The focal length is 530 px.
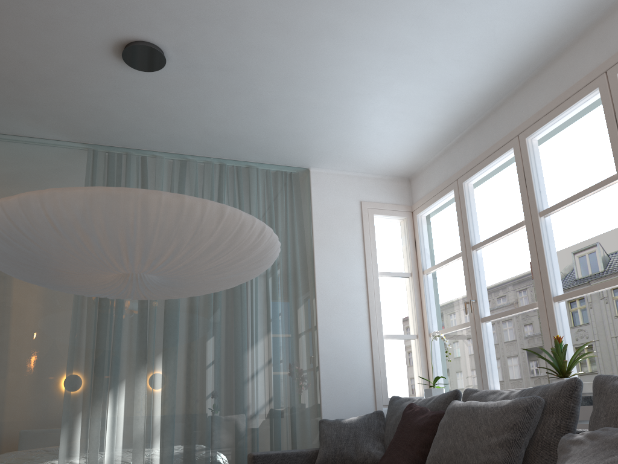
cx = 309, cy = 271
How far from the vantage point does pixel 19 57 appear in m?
3.00

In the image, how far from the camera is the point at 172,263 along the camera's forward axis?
93.5 inches

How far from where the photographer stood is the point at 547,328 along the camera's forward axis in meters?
3.15

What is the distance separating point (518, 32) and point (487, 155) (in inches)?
36.5

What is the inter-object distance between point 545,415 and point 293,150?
8.92 feet

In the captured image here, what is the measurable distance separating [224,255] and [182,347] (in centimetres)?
159

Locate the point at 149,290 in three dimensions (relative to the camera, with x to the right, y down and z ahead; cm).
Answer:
(-85, 10, 285)

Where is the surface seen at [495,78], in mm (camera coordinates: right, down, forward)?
(1184, -1228, 3393)

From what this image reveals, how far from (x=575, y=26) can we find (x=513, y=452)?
2.32m

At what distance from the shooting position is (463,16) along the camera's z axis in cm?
284

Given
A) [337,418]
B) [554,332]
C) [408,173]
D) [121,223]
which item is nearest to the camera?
[121,223]

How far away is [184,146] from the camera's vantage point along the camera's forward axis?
13.3 ft

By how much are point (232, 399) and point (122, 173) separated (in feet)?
6.06

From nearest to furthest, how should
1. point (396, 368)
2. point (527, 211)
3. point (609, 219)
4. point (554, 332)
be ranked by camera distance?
point (554, 332), point (527, 211), point (609, 219), point (396, 368)

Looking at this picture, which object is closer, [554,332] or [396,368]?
[554,332]

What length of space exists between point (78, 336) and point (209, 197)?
139 cm

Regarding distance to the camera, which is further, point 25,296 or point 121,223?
point 25,296

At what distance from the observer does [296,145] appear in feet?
13.5

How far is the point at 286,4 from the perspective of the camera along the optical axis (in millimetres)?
2705

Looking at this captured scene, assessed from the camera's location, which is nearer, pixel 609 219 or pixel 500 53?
pixel 500 53

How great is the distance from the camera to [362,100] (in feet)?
11.7

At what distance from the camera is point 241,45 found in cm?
298

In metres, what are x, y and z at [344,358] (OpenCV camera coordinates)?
(0.28, 0.67, 4.16)
